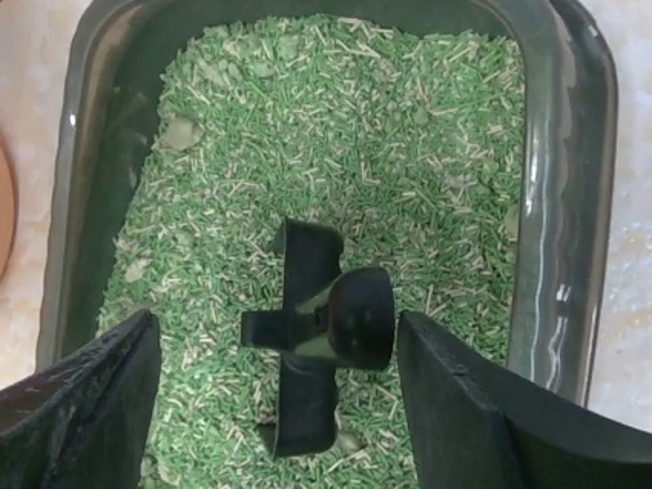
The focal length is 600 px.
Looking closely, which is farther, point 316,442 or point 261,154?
point 261,154

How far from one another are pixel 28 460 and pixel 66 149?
236 mm

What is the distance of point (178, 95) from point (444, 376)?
11.19 inches

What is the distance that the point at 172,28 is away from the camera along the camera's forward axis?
328 millimetres

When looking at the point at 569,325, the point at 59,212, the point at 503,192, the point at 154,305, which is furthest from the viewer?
the point at 154,305

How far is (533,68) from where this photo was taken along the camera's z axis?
8.05 inches

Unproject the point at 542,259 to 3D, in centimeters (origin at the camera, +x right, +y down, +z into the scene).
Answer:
(7.5, 0.5, 21.1)

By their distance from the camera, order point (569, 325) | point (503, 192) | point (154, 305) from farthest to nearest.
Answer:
point (154, 305) → point (503, 192) → point (569, 325)

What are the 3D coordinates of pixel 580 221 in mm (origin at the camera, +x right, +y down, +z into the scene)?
(98, -9, 236)

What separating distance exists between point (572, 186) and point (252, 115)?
19.0 cm

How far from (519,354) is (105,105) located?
24.2 cm

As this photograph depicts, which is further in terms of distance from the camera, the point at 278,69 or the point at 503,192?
the point at 278,69

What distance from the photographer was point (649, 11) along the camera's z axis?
297 millimetres

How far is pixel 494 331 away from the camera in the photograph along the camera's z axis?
288mm

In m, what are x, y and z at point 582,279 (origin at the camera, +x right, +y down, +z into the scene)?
(0.095, 0.013, 0.228)

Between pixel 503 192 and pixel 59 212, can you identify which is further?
pixel 503 192

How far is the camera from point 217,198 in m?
0.35

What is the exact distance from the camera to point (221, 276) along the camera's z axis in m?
0.33

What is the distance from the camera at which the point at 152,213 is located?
0.34 meters

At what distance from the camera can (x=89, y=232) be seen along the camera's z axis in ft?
1.06

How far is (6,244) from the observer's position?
16.11 inches

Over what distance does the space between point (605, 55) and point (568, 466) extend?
22.2 cm

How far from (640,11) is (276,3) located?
0.18 m
